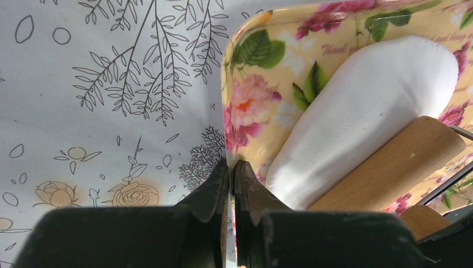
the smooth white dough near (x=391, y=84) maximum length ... 0.136 meters
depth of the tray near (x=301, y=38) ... 0.121 meters
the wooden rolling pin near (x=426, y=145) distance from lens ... 0.143 meters
